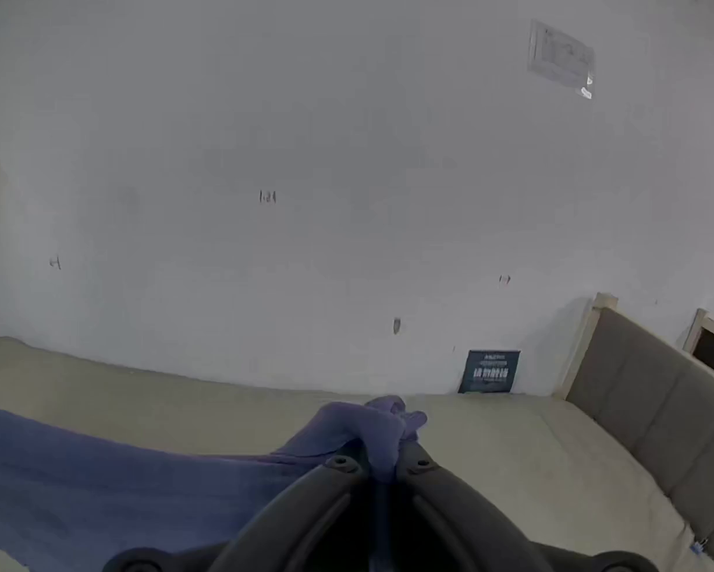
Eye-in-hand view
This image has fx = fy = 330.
> How far from the camera would you say the surface at (115, 190) is, in cm? Return JSON.
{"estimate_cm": 66}
> How far off is the surface at (281, 41) from whoever took this picture, in cm? Return JSON.
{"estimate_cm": 60}
> Is the surface at (196, 235) at less than 40 cm from the camera? Return JSON.
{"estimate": false}
> how far apart the surface at (203, 205) and the surface at (196, 235)
In cm, please. Return JSON.
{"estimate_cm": 7}
> what depth is the surface at (203, 205) at
In cm, please. Return JSON.
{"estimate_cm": 70}
> Let me know the depth of the surface at (206, 329). In cm, please. Return JSON.
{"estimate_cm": 79}
> How far does the surface at (342, 215) lie from the point of view of this shot, in cm? Return JSON.
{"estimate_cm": 73}
